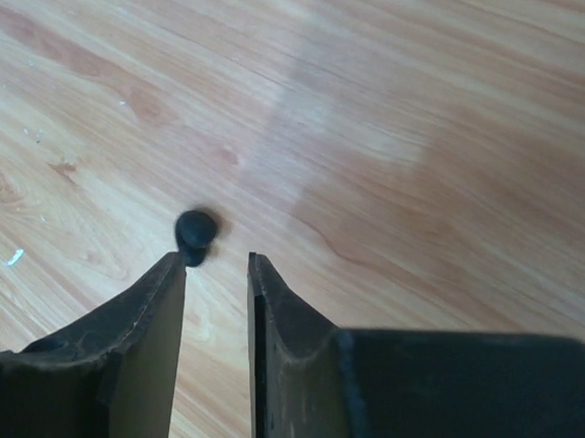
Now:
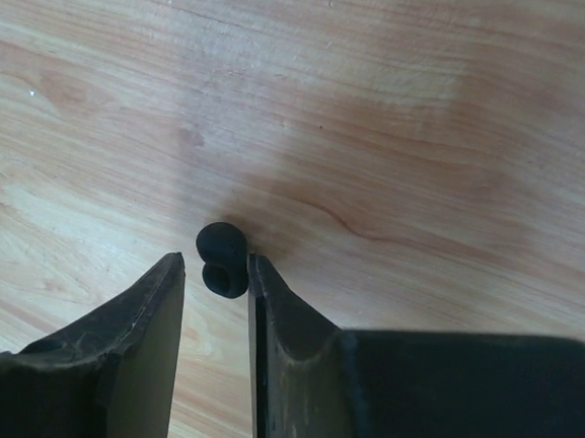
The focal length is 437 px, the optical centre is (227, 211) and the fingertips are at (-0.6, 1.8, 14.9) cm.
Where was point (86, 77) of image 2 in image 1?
[164, 99]
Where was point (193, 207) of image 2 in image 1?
[219, 210]
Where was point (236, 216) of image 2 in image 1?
[250, 224]
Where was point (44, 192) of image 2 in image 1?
[109, 179]
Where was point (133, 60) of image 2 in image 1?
[200, 93]
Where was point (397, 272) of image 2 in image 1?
[364, 291]
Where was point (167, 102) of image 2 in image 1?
[218, 128]
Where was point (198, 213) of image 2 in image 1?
[222, 216]
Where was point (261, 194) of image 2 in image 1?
[272, 209]
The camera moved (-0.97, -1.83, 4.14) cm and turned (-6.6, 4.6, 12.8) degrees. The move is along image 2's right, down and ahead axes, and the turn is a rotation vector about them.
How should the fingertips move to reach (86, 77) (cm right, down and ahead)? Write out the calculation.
Same point in image 1: (164, 99)
Lens distortion: small
Corrected for the turn = (164, 99) rotated by (6.6, -4.6, -12.8) degrees = (95, 63)
Shift in y = 63 - 77 = -14 px
Pixels from centre = 63 - 211 = -148 px
Depth = (focal length · move down - pixels from centre · move ahead) / shift = (437 · (-1.83) - (-148) · 4.14) / (-14) = (-799.71 - (-612.72)) / (-14) = -186.99 / (-14) = 13.4 cm
Right of the camera = (x - centre x) · depth / focal length = (86 - 227) · 13.4 / 437 = -4.3 cm
Down from the camera = (y - centre y) · depth / focal length = (77 - 211) · 13.4 / 437 = -4.1 cm
From the fingertips = (right, down, depth) - fingertips = (-4.3, -4.1, 13.4) - (-0.6, 1.8, 14.9) = (-3.7, -5.9, -1.5) cm
Is that point where the fingertips would close? no
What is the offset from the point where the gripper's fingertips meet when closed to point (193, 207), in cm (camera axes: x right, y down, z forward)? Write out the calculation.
Same point in image 1: (219, 210)
Lens distortion: small
Corrected for the turn = (219, 210) rotated by (6.6, -4.6, -12.8) degrees = (178, 165)
Shift in y = 165 - 207 = -42 px
Pixels from centre = 165 - 211 = -46 px
Depth = (focal length · move down - pixels from centre · move ahead) / shift = (437 · (-1.83) - (-46) · 4.14) / (-42) = (-799.71 - (-190.44)) / (-42) = -609.27 / (-42) = 14.5 cm
Right of the camera = (x - centre x) · depth / focal length = (193 - 227) · 14.5 / 437 = -1.1 cm
Down from the camera = (y - centre y) · depth / focal length = (207 - 211) · 14.5 / 437 = -0.1 cm
From the fingertips = (right, down, depth) - fingertips = (-1.1, -0.1, 14.5) - (-0.6, 1.8, 14.9) = (-0.5, -1.9, -0.4) cm
Is that point where the fingertips would close? maybe
